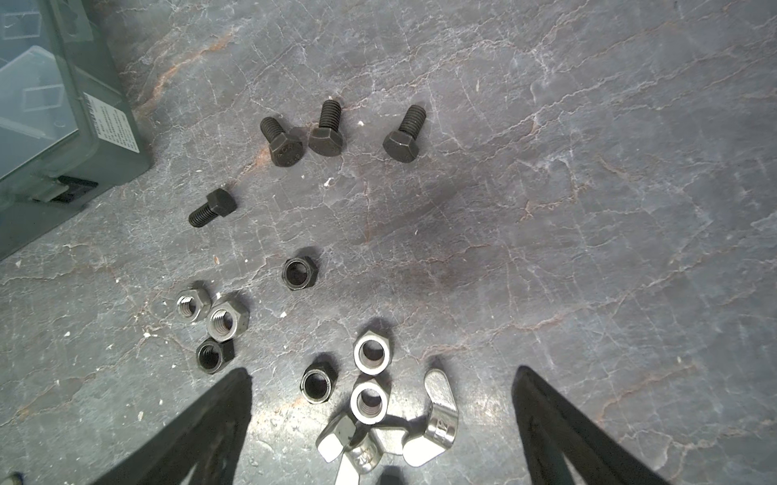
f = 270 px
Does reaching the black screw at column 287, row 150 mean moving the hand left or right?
left

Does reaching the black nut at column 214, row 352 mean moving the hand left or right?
left

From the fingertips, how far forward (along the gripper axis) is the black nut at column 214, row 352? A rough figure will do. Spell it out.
eight centimetres

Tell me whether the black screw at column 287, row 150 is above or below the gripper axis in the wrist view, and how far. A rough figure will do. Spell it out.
up by five centimetres

